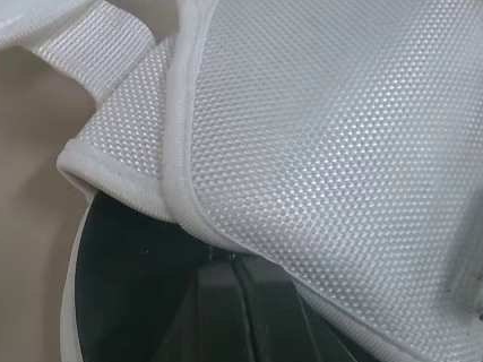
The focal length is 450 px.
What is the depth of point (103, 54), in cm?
11.5
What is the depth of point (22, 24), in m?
0.107
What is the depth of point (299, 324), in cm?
6.5
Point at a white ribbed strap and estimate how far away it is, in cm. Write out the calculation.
Location: (96, 48)
Edges: (63, 73), (122, 10)
Size in pixels = √((122 − 63)² + (73 − 10)²) = 86 px
Physical size ≈ 2.3 cm
Distance from the camera = focal length × physical size ÷ size in pixels = 450 × 2.3 ÷ 86 = 12.0 cm
